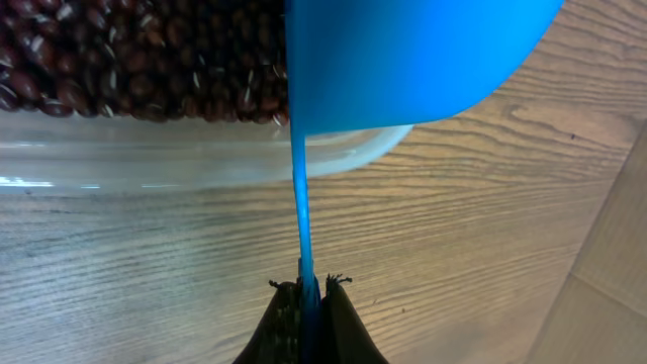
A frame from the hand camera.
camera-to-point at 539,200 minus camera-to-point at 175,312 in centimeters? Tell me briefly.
14.5 cm farther.
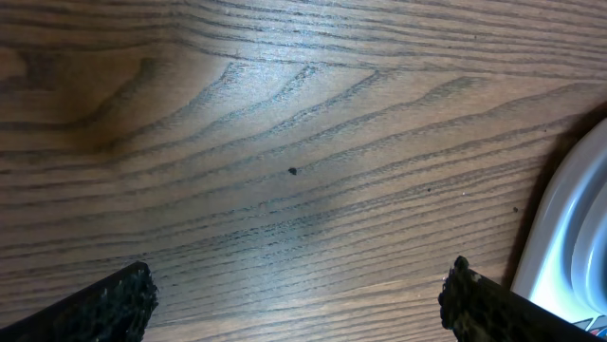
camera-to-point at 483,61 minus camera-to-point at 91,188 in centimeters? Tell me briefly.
3.5 cm farther.
